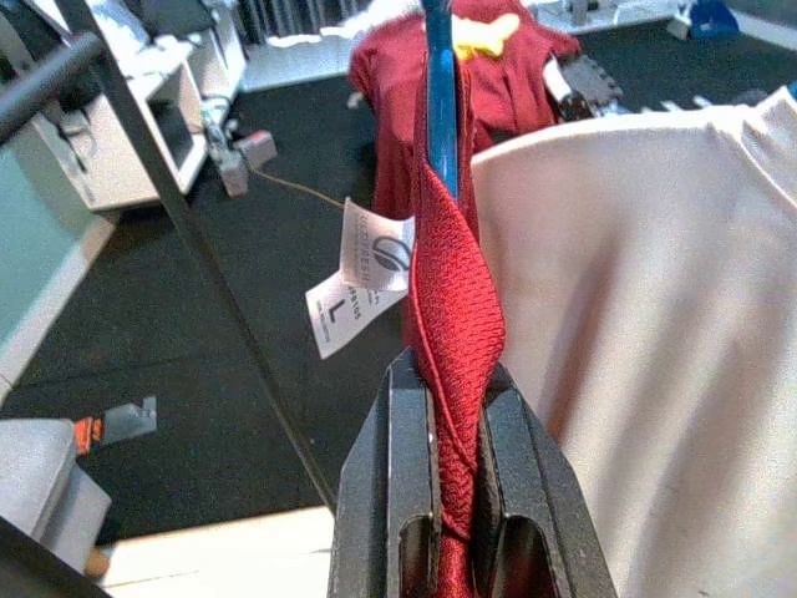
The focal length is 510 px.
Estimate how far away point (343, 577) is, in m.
0.06
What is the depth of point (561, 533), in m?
0.07
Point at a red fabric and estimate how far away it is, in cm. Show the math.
Location: (455, 308)
Edge pixels: (412, 337), (504, 331)
Apparent size = √((504 - 412)² + (337 - 331)²) = 92 px
Real size ≈ 1.5 cm
Depth = focal length × real size / apparent size = 510 × 1.5 / 92 = 8.3 cm
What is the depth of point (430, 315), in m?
0.08
